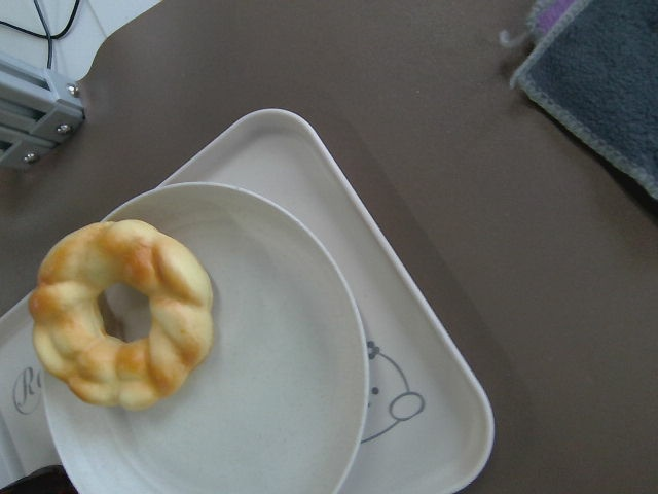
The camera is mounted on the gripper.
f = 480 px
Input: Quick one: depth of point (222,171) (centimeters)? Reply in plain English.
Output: Point (222,171) appears at a camera distance of 28.2cm.
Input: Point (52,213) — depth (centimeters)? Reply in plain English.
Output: Point (52,213) lies at roughly 32.5cm from the camera.
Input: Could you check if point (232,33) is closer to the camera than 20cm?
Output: No.
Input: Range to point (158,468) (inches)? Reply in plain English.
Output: Seen from the camera, point (158,468) lies at a depth of 10.8in.
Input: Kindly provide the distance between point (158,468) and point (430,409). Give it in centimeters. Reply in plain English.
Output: Point (430,409) lies at a distance from point (158,468) of about 16.1cm.
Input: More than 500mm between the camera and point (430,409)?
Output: No.
